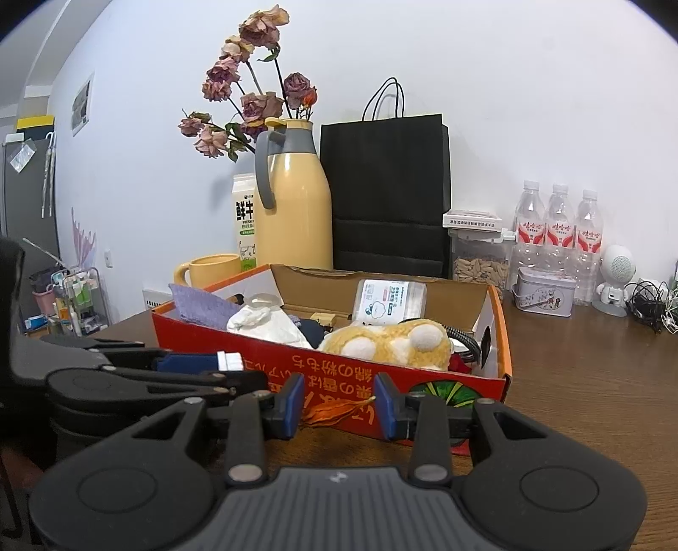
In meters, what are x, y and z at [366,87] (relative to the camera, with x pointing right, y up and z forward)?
(0.061, 0.494, 0.584)

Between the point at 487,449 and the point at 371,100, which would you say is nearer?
the point at 487,449

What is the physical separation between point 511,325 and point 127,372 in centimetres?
46.2

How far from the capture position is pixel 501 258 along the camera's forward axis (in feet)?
1.553

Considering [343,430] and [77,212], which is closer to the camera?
[343,430]

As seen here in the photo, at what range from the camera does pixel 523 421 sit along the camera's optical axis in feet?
0.234

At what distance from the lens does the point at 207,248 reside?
0.951 meters

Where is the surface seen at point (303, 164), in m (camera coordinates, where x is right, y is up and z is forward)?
(-0.060, 0.233, 0.478)

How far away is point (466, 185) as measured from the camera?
57.5 centimetres

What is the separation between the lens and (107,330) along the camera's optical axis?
1.378ft

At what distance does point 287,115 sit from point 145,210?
0.853 m

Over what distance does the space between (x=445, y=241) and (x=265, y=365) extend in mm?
409

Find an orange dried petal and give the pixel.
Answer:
(334, 413)

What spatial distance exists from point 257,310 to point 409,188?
0.368m

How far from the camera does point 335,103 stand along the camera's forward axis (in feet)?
2.056

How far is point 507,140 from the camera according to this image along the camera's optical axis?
19.81 inches

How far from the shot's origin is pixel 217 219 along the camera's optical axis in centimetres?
89.5
